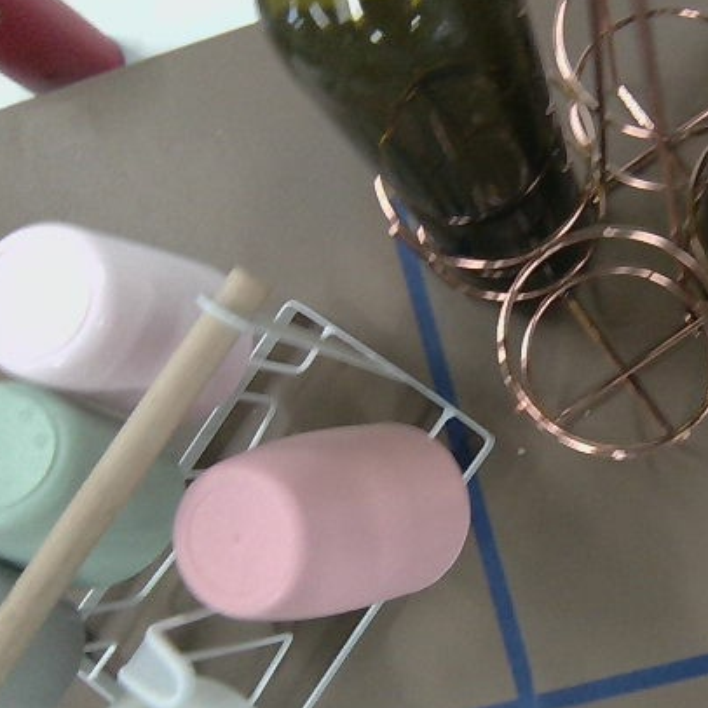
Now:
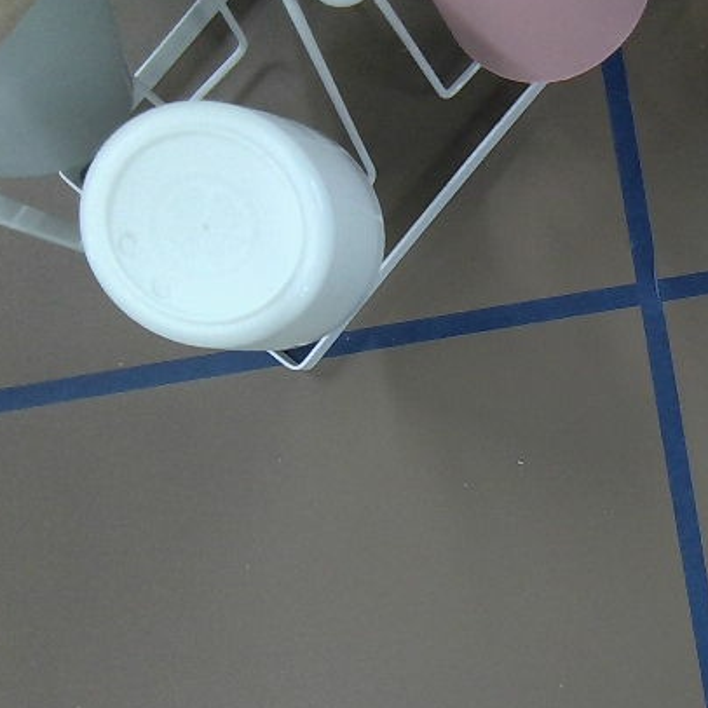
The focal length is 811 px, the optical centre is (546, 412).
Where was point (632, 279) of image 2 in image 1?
[515, 696]
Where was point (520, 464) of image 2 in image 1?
out of view
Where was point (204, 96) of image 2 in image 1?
[163, 572]
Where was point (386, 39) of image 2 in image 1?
hidden
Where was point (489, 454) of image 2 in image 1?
out of view
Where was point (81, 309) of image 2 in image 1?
out of view
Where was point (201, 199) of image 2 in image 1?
out of view
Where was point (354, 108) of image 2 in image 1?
hidden
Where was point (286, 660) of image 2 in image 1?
out of view
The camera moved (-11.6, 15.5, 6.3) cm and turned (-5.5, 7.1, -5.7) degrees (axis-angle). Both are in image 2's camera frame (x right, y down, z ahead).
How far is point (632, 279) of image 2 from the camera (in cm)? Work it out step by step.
Match in image 1: (515, 696)
Lens distortion: small
Without the rotation = (515, 696) rotated by (5.5, -7.1, 5.7) degrees = (392, 605)
Disparity in y = 605 − 279 = 326 px
Pixels from centre = 605 − 412 = 193 px
Depth = (focal length × move down − pixels from centre × move ahead) / disparity = (811 × 15.5 − 193 × 6.3) / 326 = (12570.5 − 1215.9) / 326 = 11354.6 / 326 = 34.8 cm
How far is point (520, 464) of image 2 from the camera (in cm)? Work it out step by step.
Match in image 1: out of view, so can't triangulate
Estimated depth ≈ 35.0 cm
